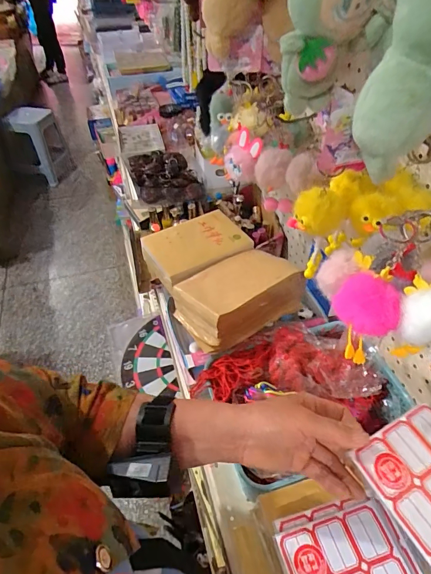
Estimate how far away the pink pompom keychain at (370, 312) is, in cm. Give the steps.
Endpoints: (361, 271), (361, 364)
Real size ~ 8.7 cm
Apparent size = 364 - 271 = 93 px
Focal length ~ 380 px
Depth = focal length * real size / apparent size = 380 * 8.7 / 93 = 35.5 cm
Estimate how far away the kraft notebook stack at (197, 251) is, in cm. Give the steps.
Endpoints: (149, 273), (237, 226)
Real size ~ 18.7 cm
Apparent size = sqrt((237 - 149)**2 + (273 - 226)**2) = 100 px
Depth = focal length * real size / apparent size = 380 * 18.7 / 100 = 71.1 cm
